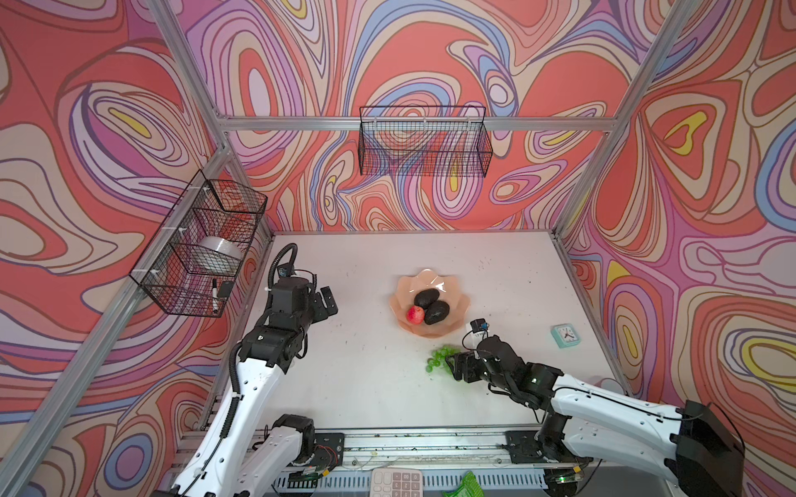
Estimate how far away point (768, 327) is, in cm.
55.2
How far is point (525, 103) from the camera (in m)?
0.907
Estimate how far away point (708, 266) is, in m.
0.664
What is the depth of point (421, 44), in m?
0.797
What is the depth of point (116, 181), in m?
0.599
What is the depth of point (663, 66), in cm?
79.1
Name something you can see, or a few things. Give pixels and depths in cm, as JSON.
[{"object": "silver tape roll", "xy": [223, 244], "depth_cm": 74.9}]
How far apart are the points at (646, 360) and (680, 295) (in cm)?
22.3
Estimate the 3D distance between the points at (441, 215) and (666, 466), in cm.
94.4
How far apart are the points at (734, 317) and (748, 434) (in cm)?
22.5
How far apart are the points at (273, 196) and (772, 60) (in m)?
1.290
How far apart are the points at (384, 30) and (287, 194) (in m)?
0.620
